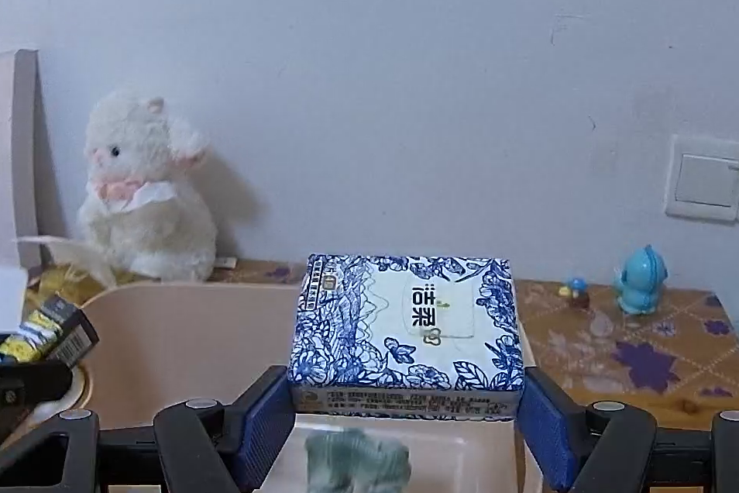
**Does the blue-and-white tissue pack have a width larger than 3 centimetres? Format: JSON**
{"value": true}

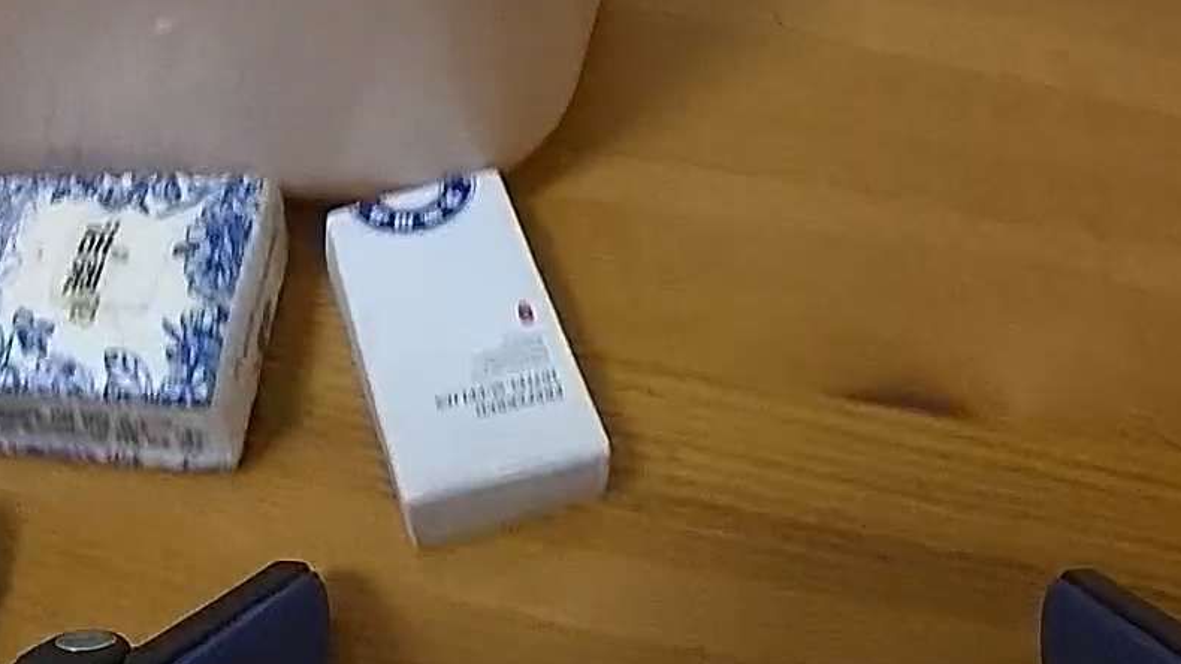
**Does the white box at (x=473, y=386) have a width larger than 5 centimetres? Format: JSON**
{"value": false}

